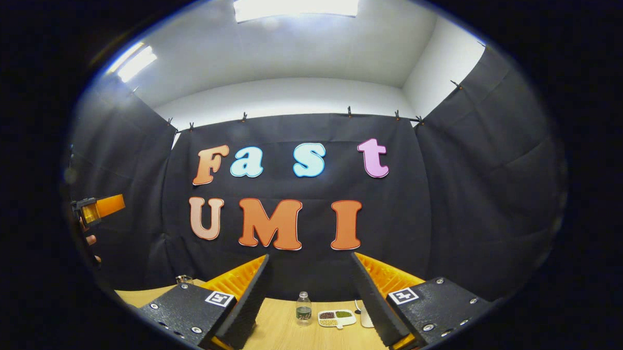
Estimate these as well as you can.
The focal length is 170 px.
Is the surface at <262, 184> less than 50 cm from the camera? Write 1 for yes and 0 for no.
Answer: 0
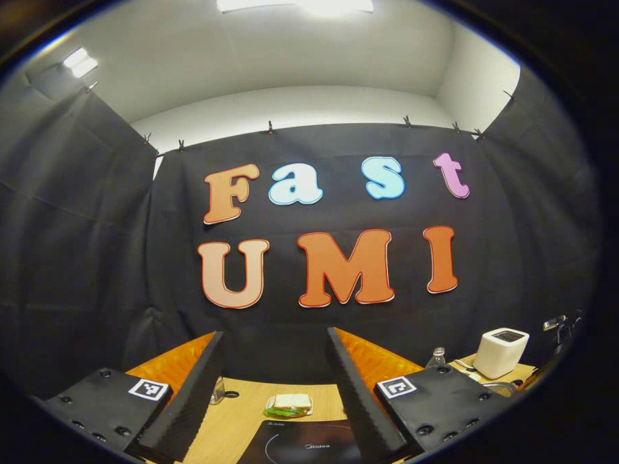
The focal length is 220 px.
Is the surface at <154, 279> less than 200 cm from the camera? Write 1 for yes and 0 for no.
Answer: 1
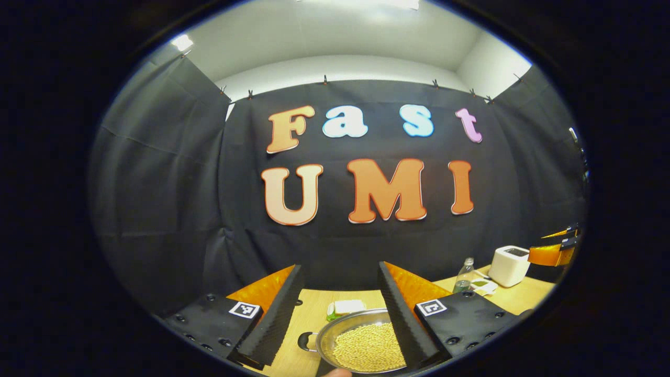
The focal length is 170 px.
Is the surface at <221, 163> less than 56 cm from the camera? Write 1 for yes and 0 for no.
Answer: 0
